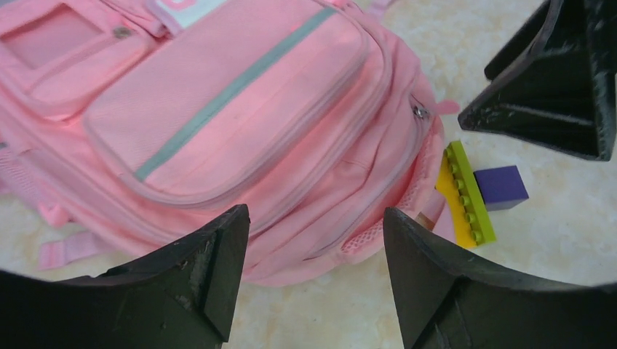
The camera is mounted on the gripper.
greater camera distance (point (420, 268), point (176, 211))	point (176, 211)
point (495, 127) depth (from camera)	7 inches
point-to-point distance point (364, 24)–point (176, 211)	9 inches
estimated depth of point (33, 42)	12 inches
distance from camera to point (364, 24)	11 inches
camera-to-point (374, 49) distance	11 inches
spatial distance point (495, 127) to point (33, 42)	16 inches
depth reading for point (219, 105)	9 inches
